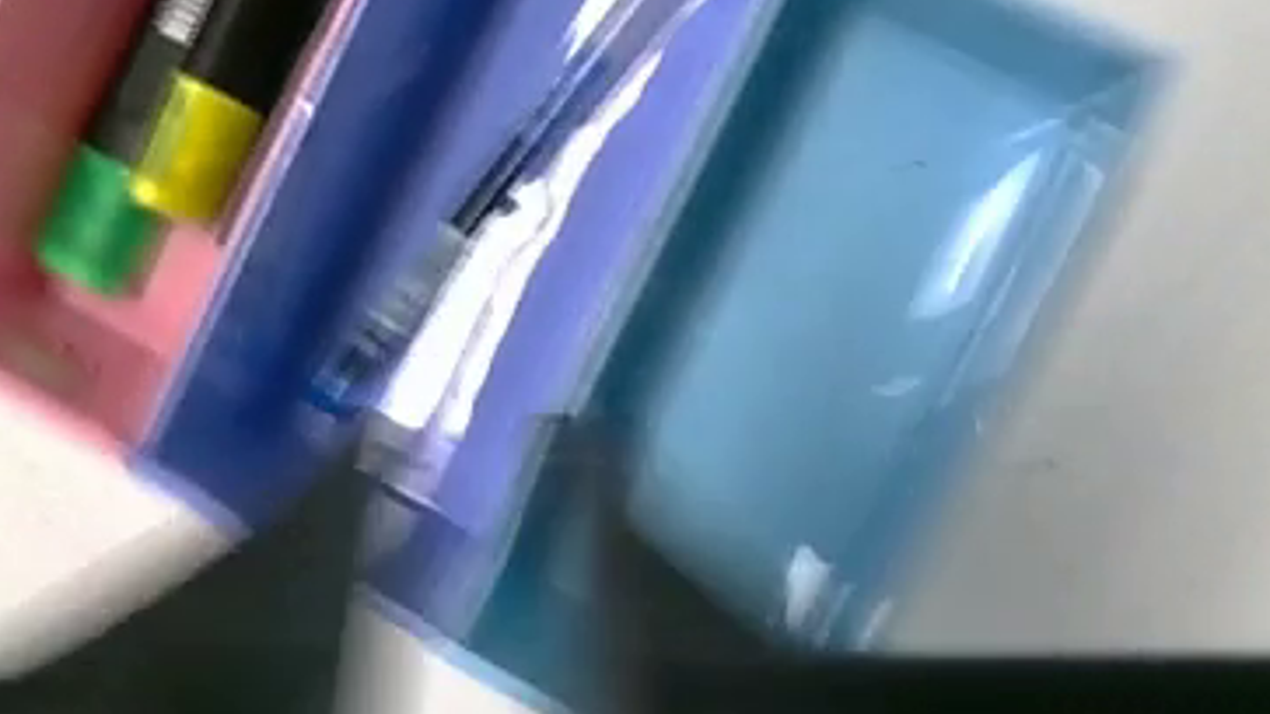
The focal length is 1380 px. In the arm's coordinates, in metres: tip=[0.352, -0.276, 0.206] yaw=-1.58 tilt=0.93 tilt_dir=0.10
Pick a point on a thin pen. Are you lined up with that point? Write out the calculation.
Thin pen: at (516, 152)
Where the gripper would land if it went straight down: (623, 380)
Gap right in the image ~ -0.026 m
Gap up in the image ~ 0.057 m
Image right, in the arm's axes = (cos(yaw), sin(yaw)) = (cos(-1.58), sin(-1.58)) = (-0.009, -1.000)
Image up, in the arm's axes = (-sin(yaw), cos(yaw)) = (1.000, -0.009)
Move = gap right * image right + gap up * image up = -0.026 * (-0.009, -1.000) + 0.057 * (1.000, -0.009) = (0.057, 0.025) m
Target = tip + move = (0.352, -0.276) + (0.057, 0.025) = (0.409, -0.251) m
Length of the move = sqrt(0.057**2 + 0.025**2) = 0.062 m
Lined up (within 0.02 m)? 0.062 >= 0.02, so no
